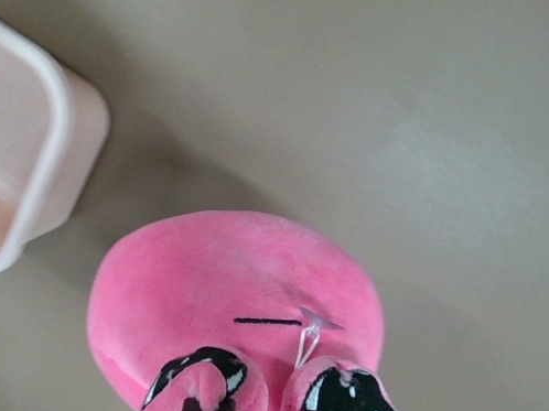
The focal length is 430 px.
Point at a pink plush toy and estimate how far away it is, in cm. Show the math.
Position in the image: (216, 305)
Opposite edges: (89, 304), (379, 362)
Apparent span = sqrt((379 - 89)^2 + (362 - 304)^2) = 296 px
Actual span ≈ 15.4 cm
Depth = focal length * actual span / apparent span = 430 * 15.4 / 296 = 22.4 cm
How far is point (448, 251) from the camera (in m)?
0.469
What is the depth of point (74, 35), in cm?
48.5
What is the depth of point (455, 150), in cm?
44.1
